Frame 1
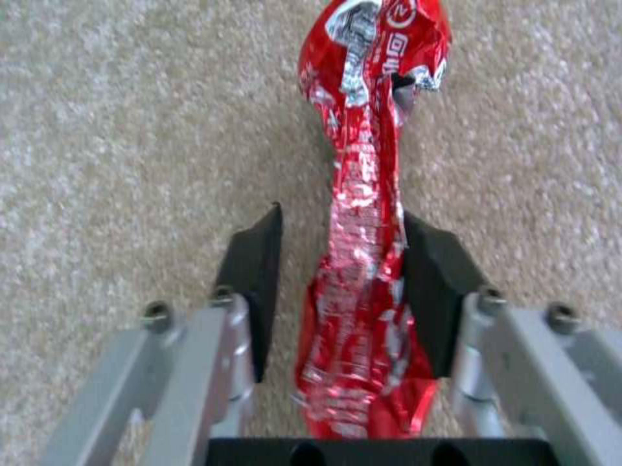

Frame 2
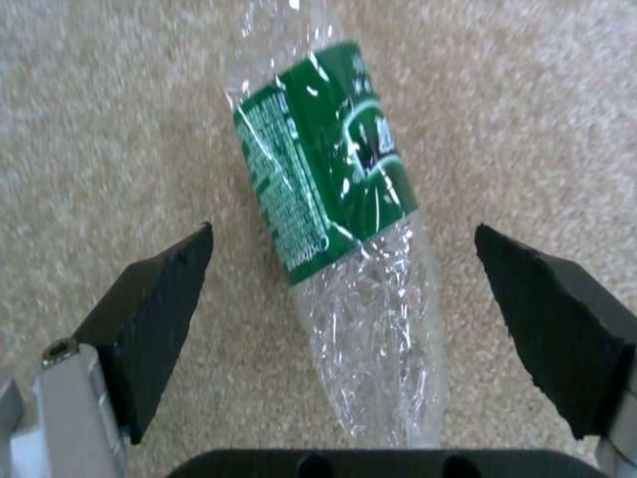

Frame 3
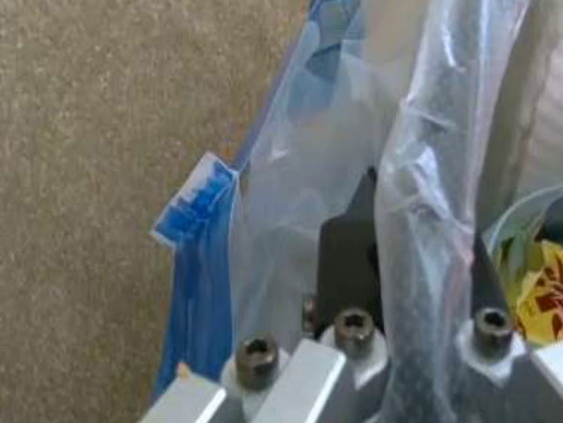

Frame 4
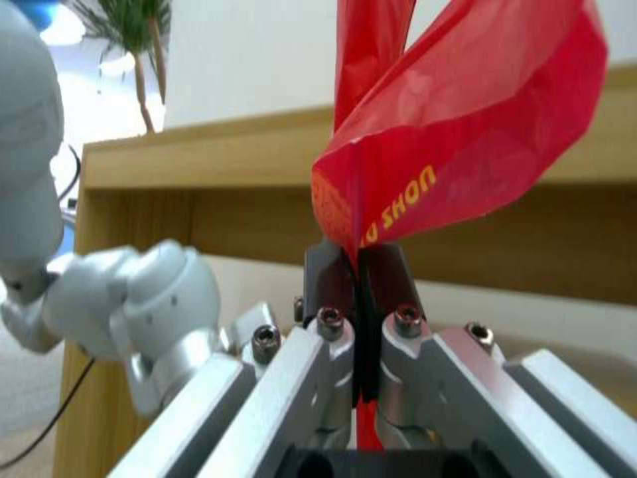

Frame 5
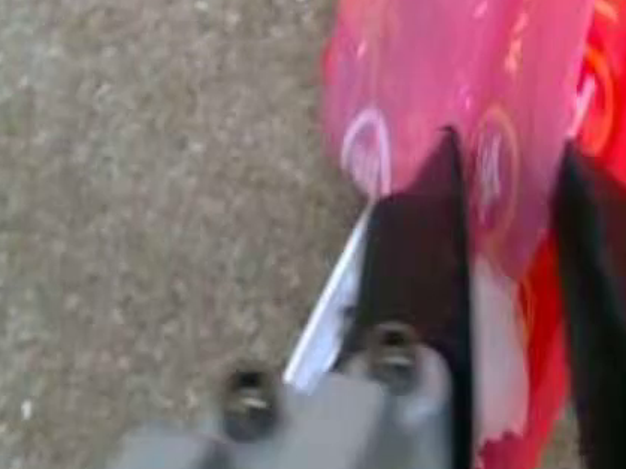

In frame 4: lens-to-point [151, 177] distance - 719 mm
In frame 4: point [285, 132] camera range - 534 mm
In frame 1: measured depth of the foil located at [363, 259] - 110 mm
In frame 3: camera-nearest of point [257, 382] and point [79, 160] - Point [257, 382]
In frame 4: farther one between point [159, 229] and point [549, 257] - Point [159, 229]
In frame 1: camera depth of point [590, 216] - 136 mm
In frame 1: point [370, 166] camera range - 113 mm
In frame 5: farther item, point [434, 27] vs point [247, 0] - Point [247, 0]
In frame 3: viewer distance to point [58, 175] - 323 mm
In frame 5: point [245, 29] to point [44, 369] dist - 74 mm
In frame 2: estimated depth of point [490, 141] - 184 mm
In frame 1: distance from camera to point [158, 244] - 152 mm
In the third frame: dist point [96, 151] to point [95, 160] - 4 mm
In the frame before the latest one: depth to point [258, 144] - 560 mm
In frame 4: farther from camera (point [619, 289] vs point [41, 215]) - Point [619, 289]
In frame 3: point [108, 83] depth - 339 mm
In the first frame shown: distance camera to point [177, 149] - 158 mm
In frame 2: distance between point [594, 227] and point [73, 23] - 309 mm
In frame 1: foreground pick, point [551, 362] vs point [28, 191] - Point [551, 362]
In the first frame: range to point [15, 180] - 162 mm
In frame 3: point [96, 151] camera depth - 332 mm
